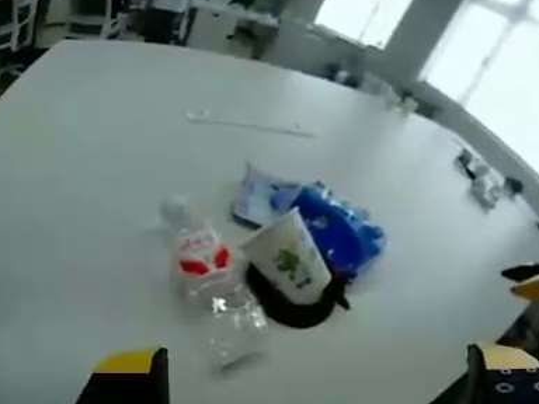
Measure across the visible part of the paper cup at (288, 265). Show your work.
True size ≈ 5.6 cm
Opposite edges: (268, 279), (316, 247)
Apparent size = √((316 - 268)² + (279 - 247)²) = 58 px
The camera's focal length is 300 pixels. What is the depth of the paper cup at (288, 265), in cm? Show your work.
Depth = focal length × true size / apparent size = 300 × 5.6 / 58 = 29.0 cm
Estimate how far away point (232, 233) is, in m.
0.356
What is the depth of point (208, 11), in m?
2.328
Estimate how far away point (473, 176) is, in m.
1.127
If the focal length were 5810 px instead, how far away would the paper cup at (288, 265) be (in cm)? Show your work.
Depth = focal length × true size / apparent size = 5810 × 5.6 / 58 = 561.0 cm
